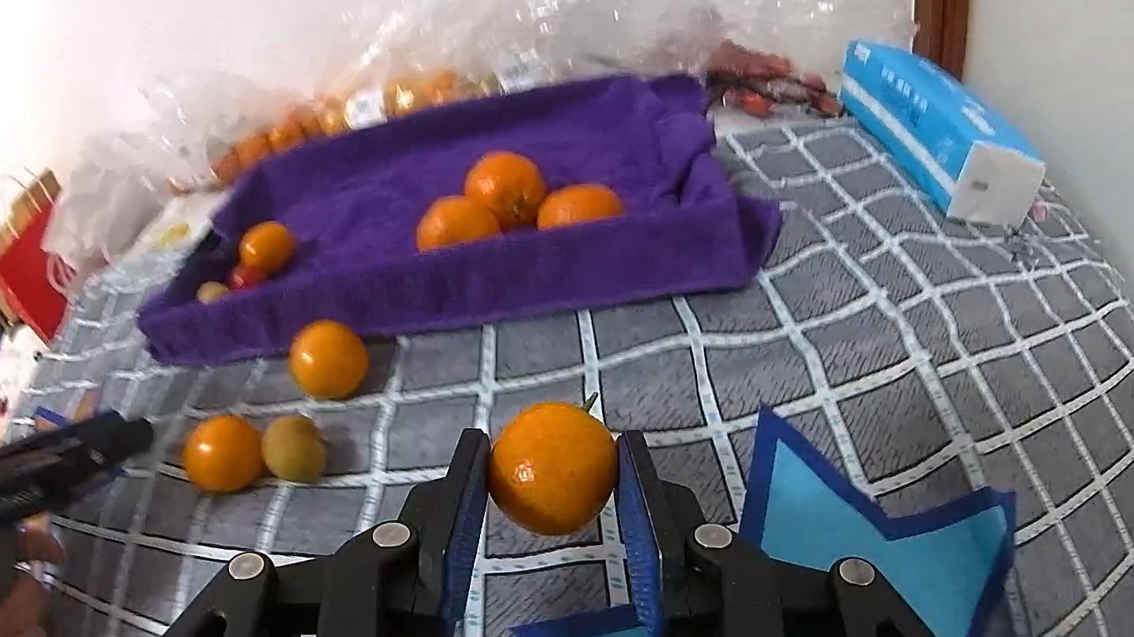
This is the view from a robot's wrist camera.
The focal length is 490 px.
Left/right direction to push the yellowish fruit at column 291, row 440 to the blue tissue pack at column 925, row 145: right.
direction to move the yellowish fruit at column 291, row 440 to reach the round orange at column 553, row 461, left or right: right
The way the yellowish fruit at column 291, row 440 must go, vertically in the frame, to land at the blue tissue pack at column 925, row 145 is up.
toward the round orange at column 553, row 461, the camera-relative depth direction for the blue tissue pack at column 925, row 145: closer
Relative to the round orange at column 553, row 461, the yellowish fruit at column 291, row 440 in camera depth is farther.
